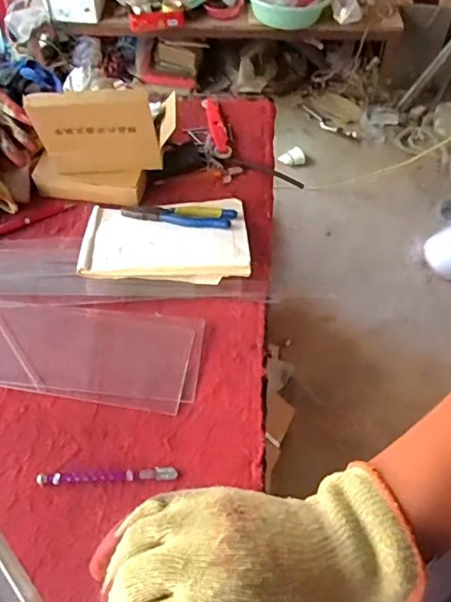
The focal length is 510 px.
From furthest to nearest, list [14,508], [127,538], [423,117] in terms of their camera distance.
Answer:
[423,117] > [14,508] > [127,538]

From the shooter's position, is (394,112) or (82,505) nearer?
(82,505)

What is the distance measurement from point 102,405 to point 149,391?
0.07m

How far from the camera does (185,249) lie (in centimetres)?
79.3

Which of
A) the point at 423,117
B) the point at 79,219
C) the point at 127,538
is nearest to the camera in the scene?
the point at 127,538

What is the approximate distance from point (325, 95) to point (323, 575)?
2.38 meters

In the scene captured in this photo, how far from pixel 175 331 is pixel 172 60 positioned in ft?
6.68

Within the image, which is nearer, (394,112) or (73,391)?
(73,391)

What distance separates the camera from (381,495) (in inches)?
12.25

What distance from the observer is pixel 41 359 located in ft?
2.36

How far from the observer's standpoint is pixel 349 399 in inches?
59.60

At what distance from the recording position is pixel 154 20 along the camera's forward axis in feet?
6.92

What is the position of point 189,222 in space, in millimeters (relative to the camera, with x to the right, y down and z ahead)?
(-59, -130, 833)

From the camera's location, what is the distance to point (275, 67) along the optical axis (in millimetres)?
2359

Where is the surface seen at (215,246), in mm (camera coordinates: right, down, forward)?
(-16, -85, 795)

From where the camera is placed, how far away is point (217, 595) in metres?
0.25

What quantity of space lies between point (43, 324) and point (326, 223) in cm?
135.1

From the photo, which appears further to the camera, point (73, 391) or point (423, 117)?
point (423, 117)

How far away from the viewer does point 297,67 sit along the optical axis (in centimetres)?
255.9

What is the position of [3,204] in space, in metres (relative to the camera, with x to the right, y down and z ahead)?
(-0.378, -0.165, 0.856)

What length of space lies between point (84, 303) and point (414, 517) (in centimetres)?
57.4

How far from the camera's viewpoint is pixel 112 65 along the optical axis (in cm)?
245.0

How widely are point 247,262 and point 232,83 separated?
1872 millimetres
